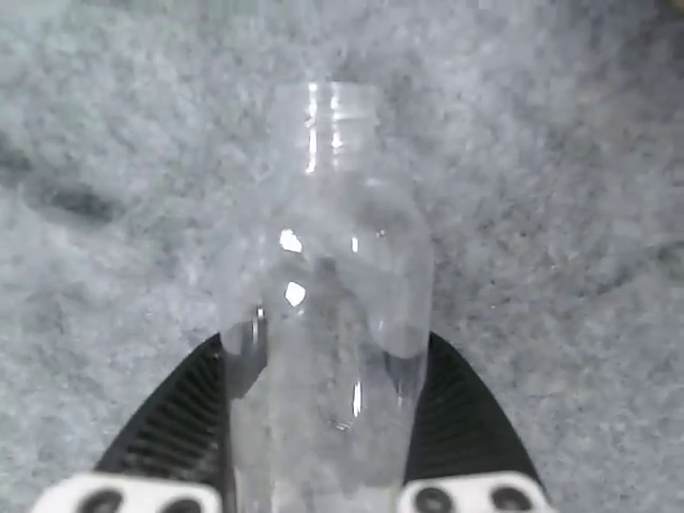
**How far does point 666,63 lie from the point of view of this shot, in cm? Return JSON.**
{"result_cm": 10.2}

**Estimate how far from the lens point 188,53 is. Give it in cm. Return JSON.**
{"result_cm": 10.0}

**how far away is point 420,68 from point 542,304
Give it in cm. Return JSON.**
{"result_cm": 6.3}

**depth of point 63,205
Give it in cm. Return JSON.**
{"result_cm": 10.9}

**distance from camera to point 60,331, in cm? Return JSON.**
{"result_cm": 11.9}

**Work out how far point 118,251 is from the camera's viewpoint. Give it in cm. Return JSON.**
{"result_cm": 11.3}

